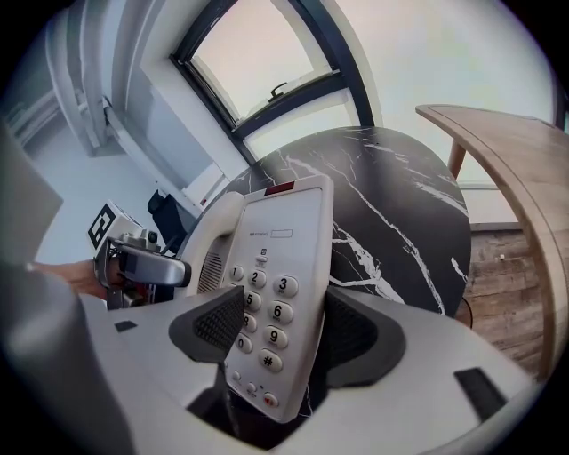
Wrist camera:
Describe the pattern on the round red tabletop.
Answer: The round tabletop is actually black, with white marble-like veins running across it.
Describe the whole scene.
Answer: A gripper's dark, textured fingers are around a white push-button telephone in front of a round black table with white veining. A dark-framed window is behind the table, and a light wooden piece of furniture stands on the right above a wood-look floor. On the left, part of a hand is visible near another device and a black-and-white square marker.
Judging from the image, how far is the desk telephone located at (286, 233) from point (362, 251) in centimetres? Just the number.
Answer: 9.0
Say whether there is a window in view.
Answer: Yes, there is.
